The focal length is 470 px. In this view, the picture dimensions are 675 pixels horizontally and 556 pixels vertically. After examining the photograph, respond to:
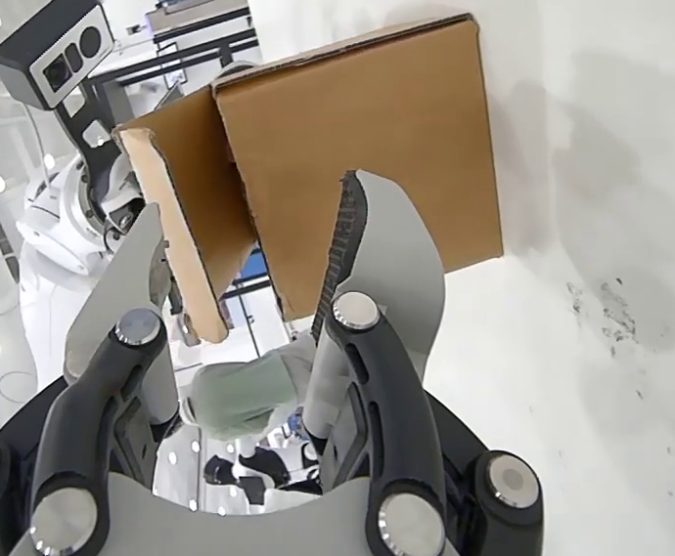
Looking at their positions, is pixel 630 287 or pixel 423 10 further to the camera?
pixel 423 10

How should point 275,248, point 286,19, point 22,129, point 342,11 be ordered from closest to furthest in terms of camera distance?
point 275,248 < point 342,11 < point 286,19 < point 22,129

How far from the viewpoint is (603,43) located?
0.098 m

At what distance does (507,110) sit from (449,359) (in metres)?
0.179

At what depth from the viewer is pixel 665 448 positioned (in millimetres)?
129

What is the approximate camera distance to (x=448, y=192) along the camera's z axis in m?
0.166

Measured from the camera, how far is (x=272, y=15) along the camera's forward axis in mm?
444

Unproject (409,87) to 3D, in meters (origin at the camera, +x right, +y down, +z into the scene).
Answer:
(0.021, -0.058, 0.147)

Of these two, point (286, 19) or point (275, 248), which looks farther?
point (286, 19)

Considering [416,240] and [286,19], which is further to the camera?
[286,19]

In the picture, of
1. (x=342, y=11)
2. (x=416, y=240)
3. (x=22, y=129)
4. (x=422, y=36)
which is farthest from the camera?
(x=22, y=129)

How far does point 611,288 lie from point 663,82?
55 millimetres

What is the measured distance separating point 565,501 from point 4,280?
5.781 metres

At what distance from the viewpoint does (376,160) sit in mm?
156

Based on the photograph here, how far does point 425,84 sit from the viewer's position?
0.147 meters

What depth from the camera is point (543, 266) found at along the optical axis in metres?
0.156

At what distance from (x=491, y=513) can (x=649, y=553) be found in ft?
0.352

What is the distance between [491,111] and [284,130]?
0.066m

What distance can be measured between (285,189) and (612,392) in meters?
0.111

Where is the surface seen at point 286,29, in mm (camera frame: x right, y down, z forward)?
(-52, -225, 409)

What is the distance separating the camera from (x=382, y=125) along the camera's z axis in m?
0.152

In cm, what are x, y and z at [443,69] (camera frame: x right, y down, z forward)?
(3.1, -6.3, 14.6)

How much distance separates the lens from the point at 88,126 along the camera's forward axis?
1.049 feet
